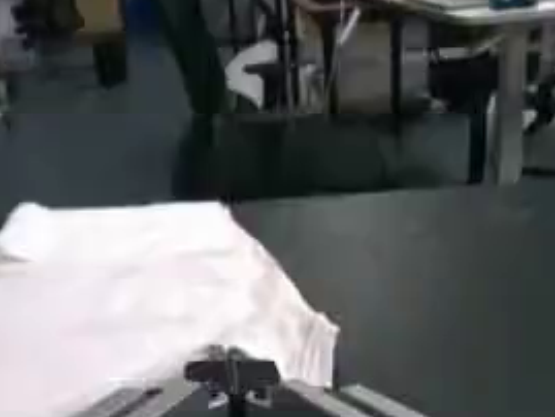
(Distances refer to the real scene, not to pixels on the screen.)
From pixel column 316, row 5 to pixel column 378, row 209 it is 78 inches.
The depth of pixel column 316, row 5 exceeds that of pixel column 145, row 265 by 76 inches.
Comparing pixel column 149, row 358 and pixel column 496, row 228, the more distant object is pixel column 496, row 228.
